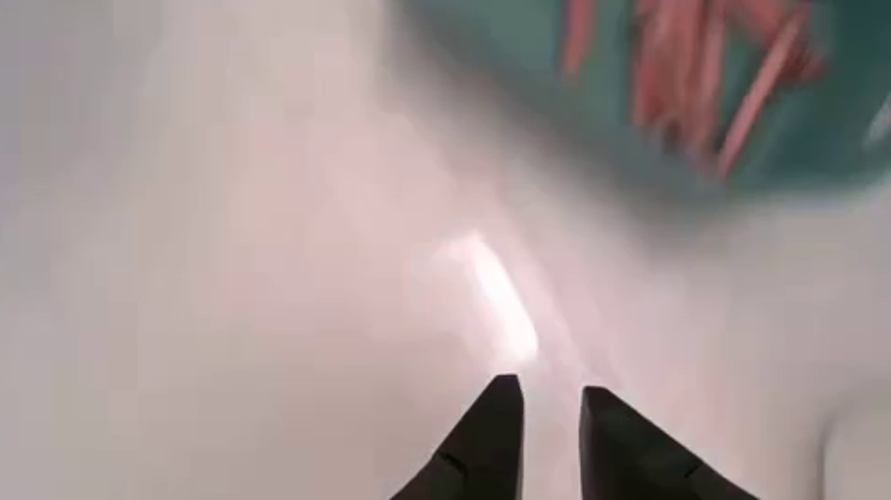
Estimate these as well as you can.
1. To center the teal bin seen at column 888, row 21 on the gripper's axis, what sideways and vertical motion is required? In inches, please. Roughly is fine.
5 in to the right / 3 in up
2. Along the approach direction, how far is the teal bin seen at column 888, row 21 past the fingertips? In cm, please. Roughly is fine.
15 cm
